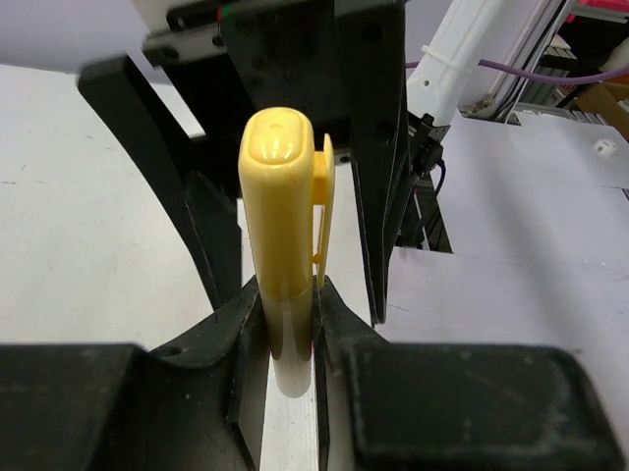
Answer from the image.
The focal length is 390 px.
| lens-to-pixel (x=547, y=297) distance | 51.7 cm |
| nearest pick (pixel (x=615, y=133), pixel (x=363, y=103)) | pixel (x=363, y=103) |
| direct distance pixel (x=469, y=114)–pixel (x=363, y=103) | 74.8 cm |
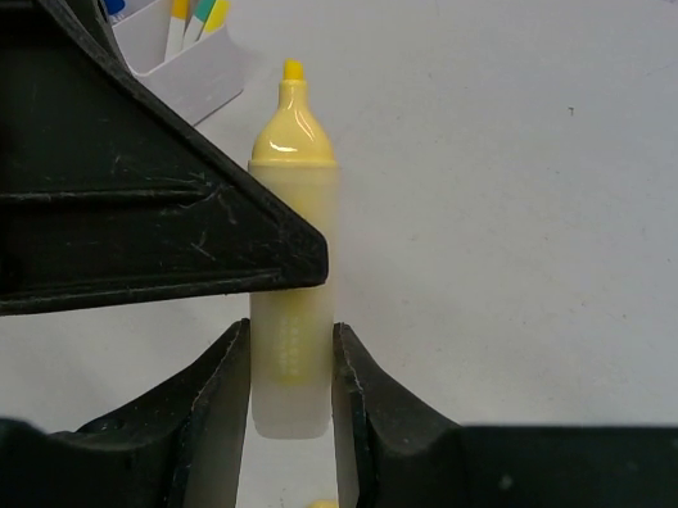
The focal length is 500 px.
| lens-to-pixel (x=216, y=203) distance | 11.7 cm |
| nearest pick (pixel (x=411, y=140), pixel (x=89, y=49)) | pixel (x=89, y=49) |
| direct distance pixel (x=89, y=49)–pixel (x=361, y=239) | 29.0 cm |
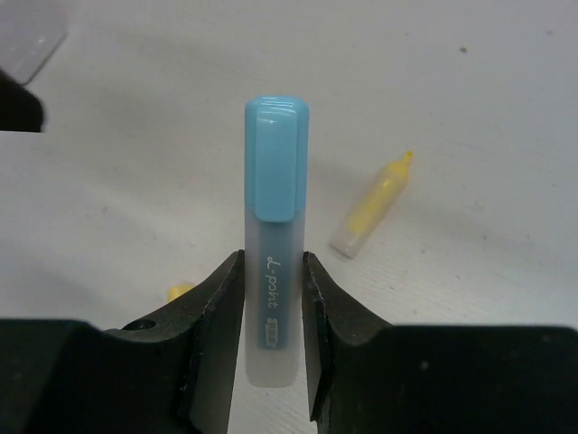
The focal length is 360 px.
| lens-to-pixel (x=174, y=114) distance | 37.0 cm |
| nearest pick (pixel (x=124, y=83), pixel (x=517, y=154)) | pixel (x=517, y=154) |
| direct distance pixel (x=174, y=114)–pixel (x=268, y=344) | 29.9 cm |
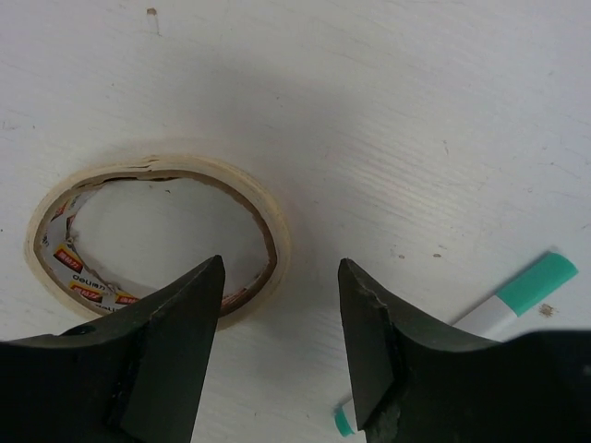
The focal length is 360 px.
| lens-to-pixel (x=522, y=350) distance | 3.5 cm |
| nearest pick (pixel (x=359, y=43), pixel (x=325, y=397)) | pixel (x=359, y=43) |
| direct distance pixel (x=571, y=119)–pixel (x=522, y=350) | 14.8 cm |
